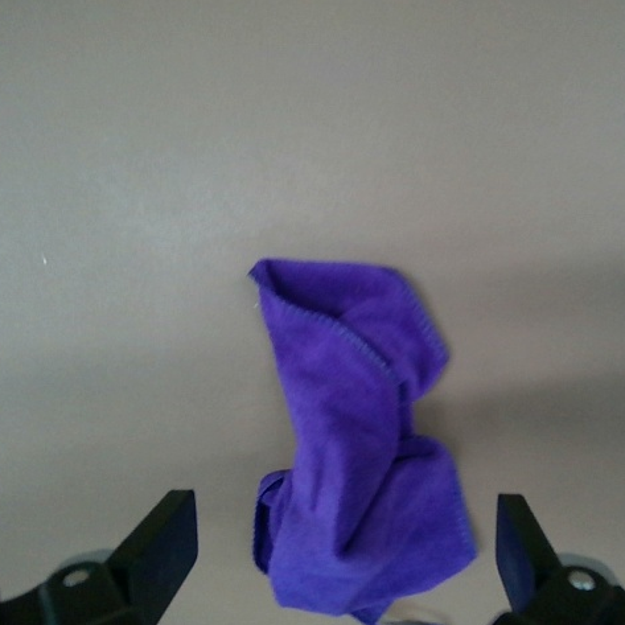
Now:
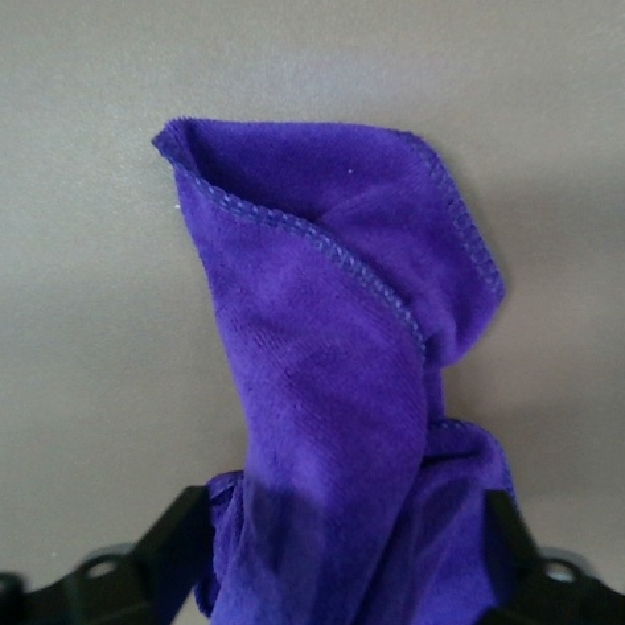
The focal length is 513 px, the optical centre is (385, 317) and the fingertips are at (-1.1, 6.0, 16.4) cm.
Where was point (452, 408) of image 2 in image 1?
[419, 428]
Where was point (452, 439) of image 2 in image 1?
[416, 446]
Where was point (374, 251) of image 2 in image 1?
[371, 334]
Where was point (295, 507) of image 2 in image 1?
[326, 474]
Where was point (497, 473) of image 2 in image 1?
[445, 465]
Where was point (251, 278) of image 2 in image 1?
[300, 349]
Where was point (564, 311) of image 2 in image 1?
[485, 368]
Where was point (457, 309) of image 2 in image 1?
[418, 368]
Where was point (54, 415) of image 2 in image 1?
[168, 432]
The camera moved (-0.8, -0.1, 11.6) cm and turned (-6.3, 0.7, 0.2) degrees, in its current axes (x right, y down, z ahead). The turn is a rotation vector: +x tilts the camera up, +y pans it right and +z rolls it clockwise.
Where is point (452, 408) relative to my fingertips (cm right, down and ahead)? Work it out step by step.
Match in image 1: (419, 428)
Lens distortion: small
With the camera's turn undone = (419, 428) rotated by (6.3, -0.7, -0.2) degrees = (412, 370)
Parallax in x = 412 - 452 = -40 px
Pixels from centre = 412 - 385 = 27 px
Depth = (focal length * move right - pixels from centre * move ahead) / parallax = (513 * (-0.8) - 27 * 11.6) / (-40) = (-410.4 - 313.2) / (-40) = -723.6 / (-40) = 18.1 cm
Right of the camera = (x - centre x) * depth / focal length = (452 - 385) * 18.1 / 513 = 2.4 cm
Down from the camera = (y - centre y) * depth / focal length = (408 - 317) * 18.1 / 513 = 3.2 cm
From the fingertips = (right, down, depth) - fingertips = (2.4, 3.2, 18.1) - (-1.1, 6.0, 16.4) = (3.5, -2.8, 1.7) cm
Would the fingertips close on that exact spot? no
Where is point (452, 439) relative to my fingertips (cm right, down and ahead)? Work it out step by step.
Match in image 1: (416, 446)
Lens distortion: small
With the camera's turn undone = (416, 446) rotated by (6.3, -0.7, -0.2) degrees = (409, 387)
Parallax in y = 387 - 439 = -52 px
Pixels from centre = 387 - 317 = 70 px
Depth = (focal length * move down - pixels from centre * move ahead) / parallax = (513 * (-0.1) - 70 * 11.6) / (-52) = (-51.3 - 812) / (-52) = -863.3 / (-52) = 16.6 cm
Right of the camera = (x - centre x) * depth / focal length = (452 - 385) * 16.6 / 513 = 2.2 cm
Down from the camera = (y - centre y) * depth / focal length = (439 - 317) * 16.6 / 513 = 3.9 cm
From the fingertips = (right, down, depth) - fingertips = (2.2, 3.9, 16.6) - (-1.1, 6.0, 16.4) = (3.3, -2.1, 0.2) cm
Would the fingertips close on that exact spot? no
